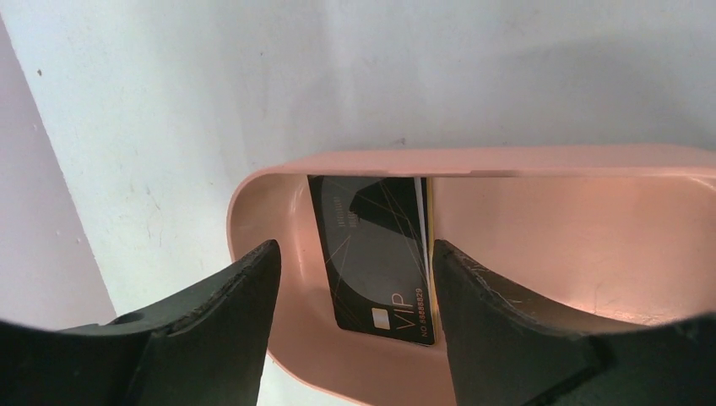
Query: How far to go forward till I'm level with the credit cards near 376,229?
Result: 1.4 centimetres
